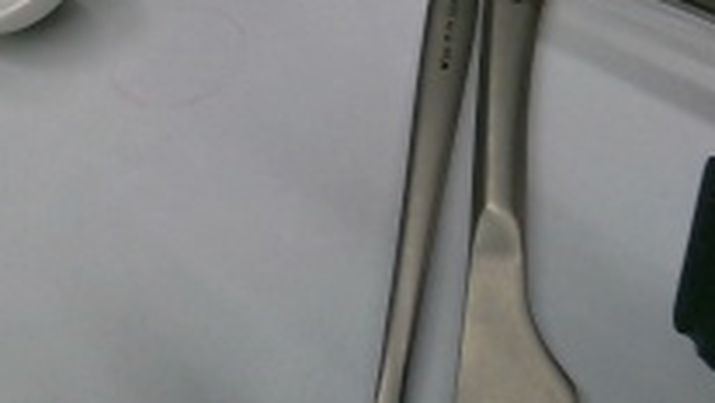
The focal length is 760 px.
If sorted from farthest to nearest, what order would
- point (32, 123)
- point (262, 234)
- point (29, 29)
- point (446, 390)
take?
1. point (29, 29)
2. point (32, 123)
3. point (262, 234)
4. point (446, 390)

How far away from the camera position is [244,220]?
0.173 m

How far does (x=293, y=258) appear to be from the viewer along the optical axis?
16.6 cm

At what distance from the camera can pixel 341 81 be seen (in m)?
0.195

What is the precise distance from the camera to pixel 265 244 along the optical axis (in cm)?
16.9

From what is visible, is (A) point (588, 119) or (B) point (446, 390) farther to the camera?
(A) point (588, 119)

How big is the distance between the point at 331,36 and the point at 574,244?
0.083 metres

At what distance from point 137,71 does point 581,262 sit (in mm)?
121

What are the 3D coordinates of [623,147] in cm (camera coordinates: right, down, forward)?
(5.8, -1.3, 18.1)

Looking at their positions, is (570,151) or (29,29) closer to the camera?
(570,151)

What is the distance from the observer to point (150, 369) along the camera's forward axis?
6.02 inches

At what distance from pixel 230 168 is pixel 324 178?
23mm

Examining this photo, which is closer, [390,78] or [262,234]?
[262,234]

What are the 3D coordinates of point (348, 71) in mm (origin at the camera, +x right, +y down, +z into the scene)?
(-3, -34, 198)

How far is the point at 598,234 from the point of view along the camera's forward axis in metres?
0.168

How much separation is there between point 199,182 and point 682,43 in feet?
0.407

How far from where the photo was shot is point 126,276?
0.542 ft

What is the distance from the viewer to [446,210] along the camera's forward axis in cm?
17.3

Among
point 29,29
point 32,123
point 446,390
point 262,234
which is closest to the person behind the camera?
point 446,390

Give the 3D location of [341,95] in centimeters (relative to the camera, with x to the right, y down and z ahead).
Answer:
(-0.4, -2.7, 19.3)

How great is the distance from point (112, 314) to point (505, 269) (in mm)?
83

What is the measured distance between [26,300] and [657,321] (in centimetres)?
12.9

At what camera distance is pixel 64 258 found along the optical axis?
168mm
